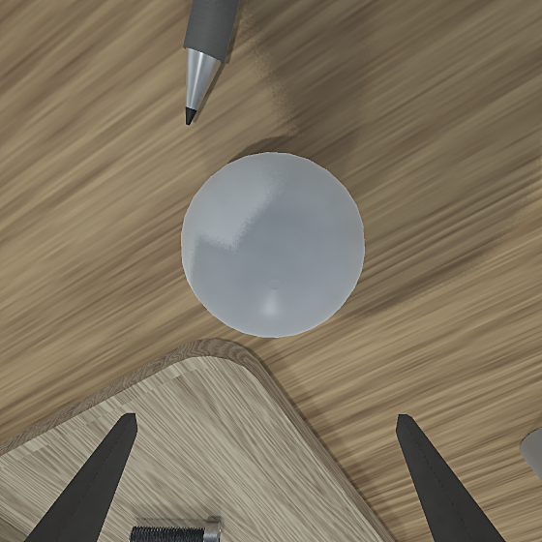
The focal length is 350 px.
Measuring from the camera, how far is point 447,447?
0.749 feet

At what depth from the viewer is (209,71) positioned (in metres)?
0.132

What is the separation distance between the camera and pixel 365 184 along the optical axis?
0.162 m

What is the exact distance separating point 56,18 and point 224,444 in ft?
0.754

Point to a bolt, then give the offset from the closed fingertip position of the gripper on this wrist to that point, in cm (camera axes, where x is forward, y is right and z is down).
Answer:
(176,533), offset (14.8, -6.3, 14.0)

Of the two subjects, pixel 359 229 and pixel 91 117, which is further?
pixel 91 117

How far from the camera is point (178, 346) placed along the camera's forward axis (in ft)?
0.640

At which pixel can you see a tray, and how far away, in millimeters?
(192,457), 224 millimeters

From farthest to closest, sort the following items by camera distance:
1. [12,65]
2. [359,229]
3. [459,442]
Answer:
[459,442]
[12,65]
[359,229]

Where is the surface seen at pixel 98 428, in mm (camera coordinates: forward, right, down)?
(214, -105, 96)

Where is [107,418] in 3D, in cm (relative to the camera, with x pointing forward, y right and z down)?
(21.1, -9.8, 8.9)

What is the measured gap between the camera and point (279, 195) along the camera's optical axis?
0.104 metres

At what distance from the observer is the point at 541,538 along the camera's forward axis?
26.7 centimetres

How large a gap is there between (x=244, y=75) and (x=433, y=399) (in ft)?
0.669

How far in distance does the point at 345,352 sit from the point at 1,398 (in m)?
0.204

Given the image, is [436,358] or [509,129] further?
[436,358]

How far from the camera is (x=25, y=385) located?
0.670 feet

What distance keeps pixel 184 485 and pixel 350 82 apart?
256 millimetres

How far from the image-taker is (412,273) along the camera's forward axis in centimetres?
18.0

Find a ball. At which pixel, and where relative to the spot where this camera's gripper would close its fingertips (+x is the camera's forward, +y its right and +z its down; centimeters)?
(272, 245), offset (1.1, 0.1, -4.7)
